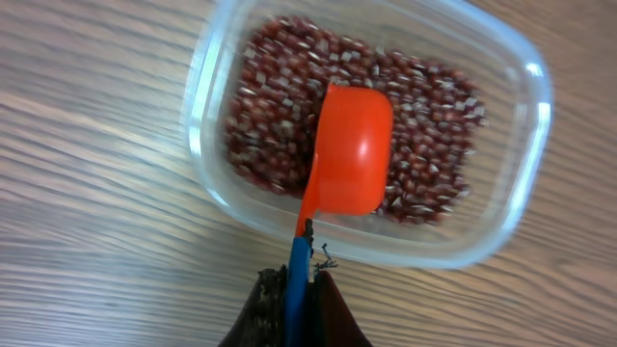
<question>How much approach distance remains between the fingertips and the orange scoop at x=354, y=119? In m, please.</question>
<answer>0.066</answer>
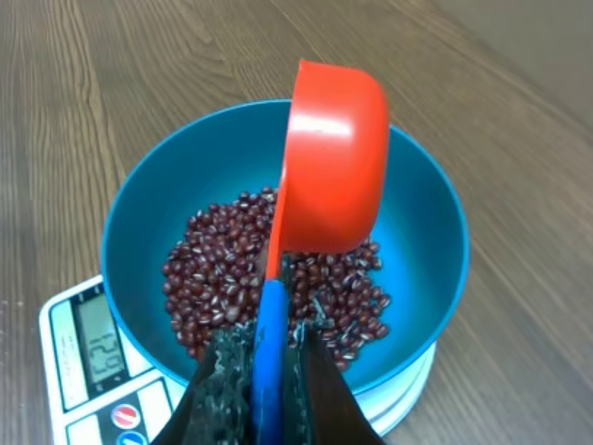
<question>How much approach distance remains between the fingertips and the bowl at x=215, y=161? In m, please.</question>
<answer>0.191</answer>
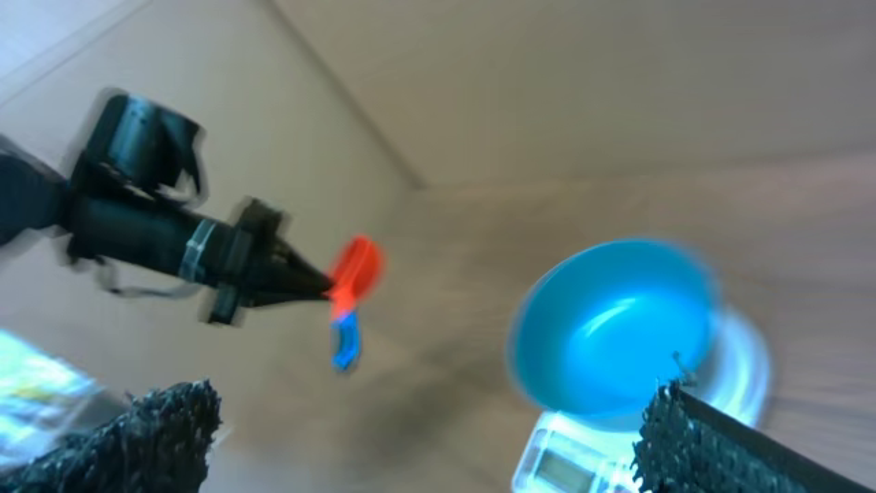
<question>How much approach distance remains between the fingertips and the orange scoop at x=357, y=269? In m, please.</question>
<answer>0.281</answer>
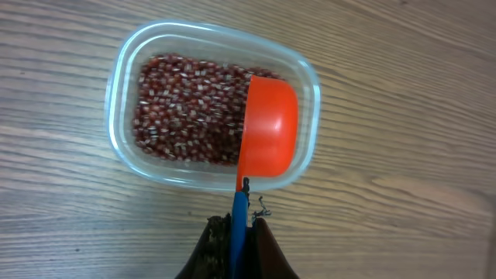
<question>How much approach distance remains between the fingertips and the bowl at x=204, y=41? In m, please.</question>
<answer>0.129</answer>
